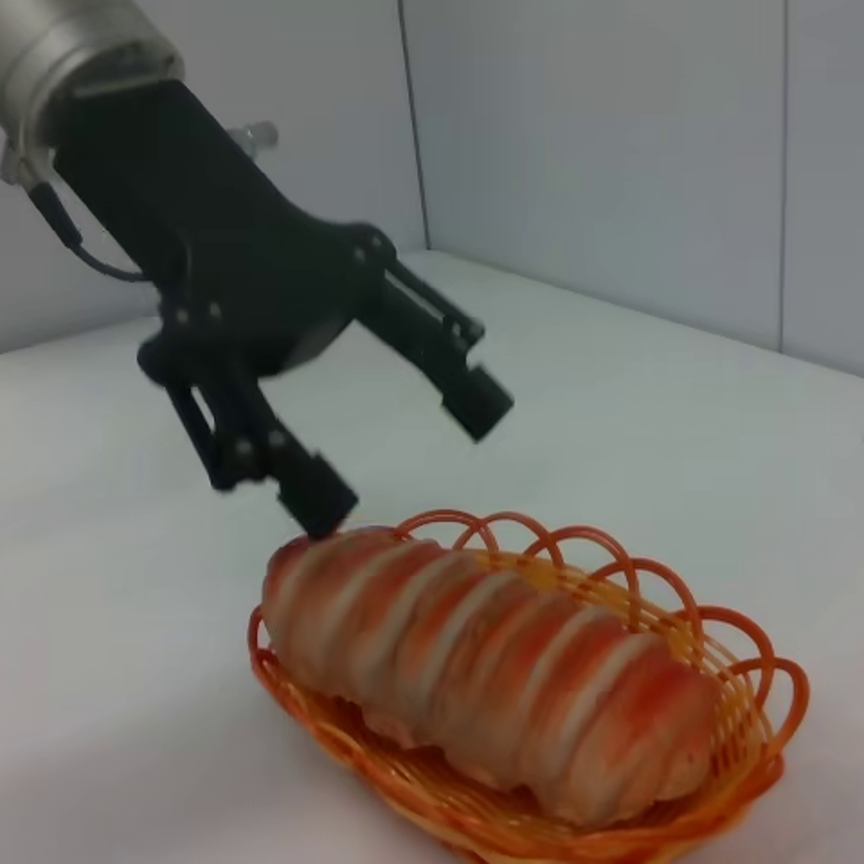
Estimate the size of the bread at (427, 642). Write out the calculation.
Physical span ≈ 13.9 cm
Opposite edges: (268, 571), (707, 769)
Span in the image = √((707 − 268)² + (769 − 571)²) = 482 px
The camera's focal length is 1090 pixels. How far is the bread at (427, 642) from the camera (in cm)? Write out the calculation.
Distance = focal length × physical span ÷ span in the image = 1090 × 13.9 ÷ 482 = 31.4 cm
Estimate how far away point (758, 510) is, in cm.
46.8
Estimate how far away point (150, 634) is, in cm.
43.6
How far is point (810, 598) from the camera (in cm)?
40.2
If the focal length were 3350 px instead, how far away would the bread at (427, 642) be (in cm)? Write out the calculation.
Distance = focal length × physical span ÷ span in the image = 3350 × 13.9 ÷ 482 = 96.6 cm
